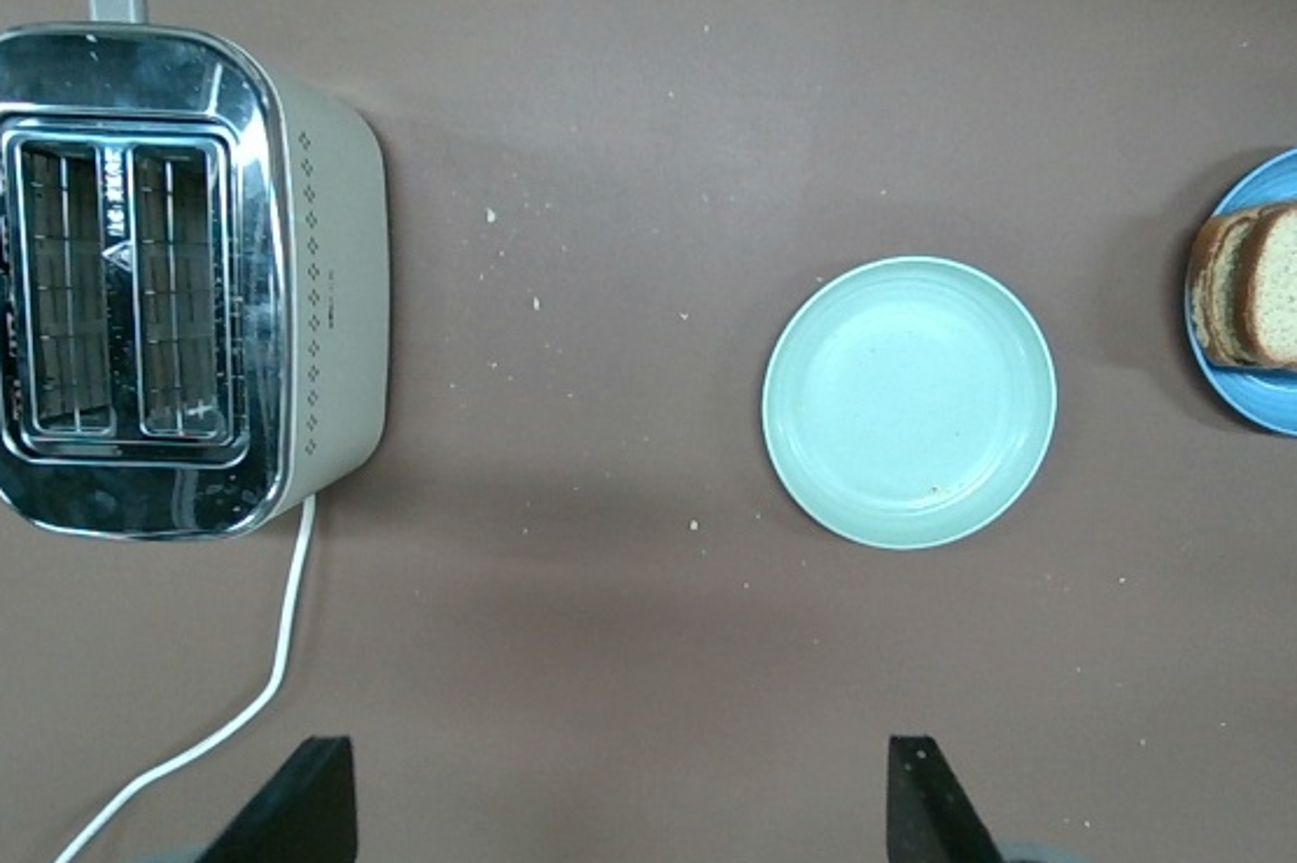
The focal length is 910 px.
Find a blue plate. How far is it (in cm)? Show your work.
Location: (910, 393)
Endpoints: (763, 402), (1055, 402)
Span in pixels = 1055 - 763 = 292 px
Real span ~ 19.6 cm
Depth = focal length * real span / span in pixels = 910 * 19.6 / 292 = 61.1 cm
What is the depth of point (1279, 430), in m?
0.615
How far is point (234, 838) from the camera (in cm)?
11.7
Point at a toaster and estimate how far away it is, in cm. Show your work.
Location: (173, 218)
Endpoints: (166, 26), (184, 537)
Span in pixels = sqrt((184 - 166)**2 + (537 - 26)**2) = 511 px
Real span ~ 24.2 cm
Depth = focal length * real span / span in pixels = 910 * 24.2 / 511 = 43.1 cm
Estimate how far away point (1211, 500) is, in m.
0.641
